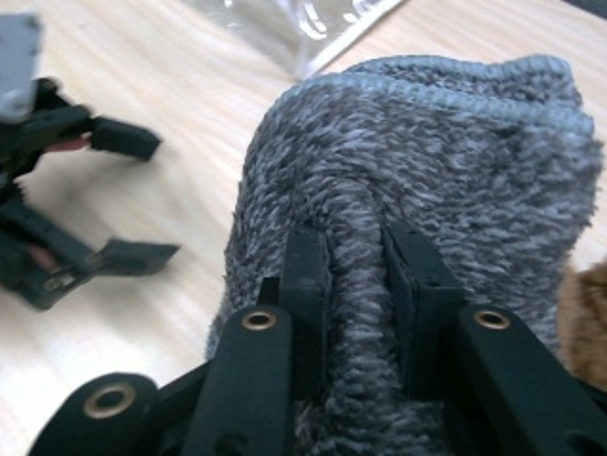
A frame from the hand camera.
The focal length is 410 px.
How far off is the grey knitted woollen cloth at (x=444, y=162) from pixel (x=12, y=426) in m? A rough figure will do.
=> 0.24
Which one's nearer, the grey knitted woollen cloth at (x=444, y=162) or pixel (x=63, y=280)?
=> grey knitted woollen cloth at (x=444, y=162)
Tell me the distance from the camera to pixel (x=173, y=369). Use m. A rough figure will do.
=> 0.22
Is it more than 0.36 metres from the camera to pixel (x=76, y=312)?
=> No.
i need the depth for pixel (x=101, y=149)
Use m. A rough figure will do.
=> 0.26
What depth does the camera see pixel (x=552, y=27) at in m? A rough figure will do.
=> 0.34
At what distance from the camera does pixel (x=228, y=377) appear in m? A rough figure will do.
=> 0.06
Depth of pixel (x=12, y=426) from the viewer in m? A rough figure will do.
=> 0.21
